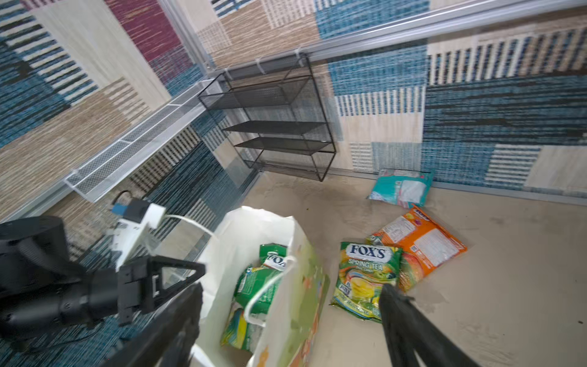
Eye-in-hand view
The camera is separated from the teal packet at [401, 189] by 55.3 centimetres.
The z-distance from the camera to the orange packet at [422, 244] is 45.6 centimetres.
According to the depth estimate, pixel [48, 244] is 23.4 centimetres from the camera.
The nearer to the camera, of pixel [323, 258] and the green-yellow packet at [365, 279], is the green-yellow packet at [365, 279].
